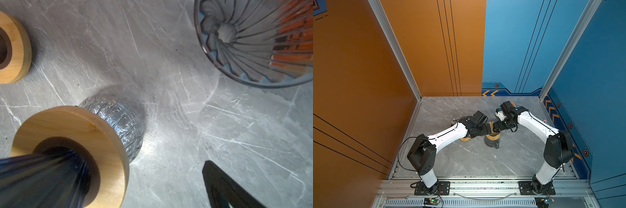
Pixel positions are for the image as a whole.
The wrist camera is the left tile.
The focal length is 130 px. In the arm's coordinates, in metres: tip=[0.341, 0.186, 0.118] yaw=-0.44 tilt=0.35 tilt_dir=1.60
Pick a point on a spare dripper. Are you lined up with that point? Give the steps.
Spare dripper: pixel (258, 34)
Where the gripper would land: (150, 118)
Offset right in the image ≈ 0.132 m
Offset up in the image ≈ 0.110 m
Image right, in the arm's axes = (cos(yaw), sin(yaw)) = (cos(-0.44), sin(-0.44)) = (0.905, -0.426)
Image up, in the arm's axes = (-sin(yaw), cos(yaw)) = (0.426, 0.905)
Move = offset right × image right + offset up × image up = 0.132 × (0.905, -0.426) + 0.110 × (0.426, 0.905) = (0.166, 0.043) m
Goal = tip + move = (0.341, 0.186) + (0.166, 0.043) = (0.507, 0.229) m
Distance to move = √(0.166² + 0.043²) = 0.171 m
Lined up (within 0.02 m)? 0.171 ≥ 0.02, so no
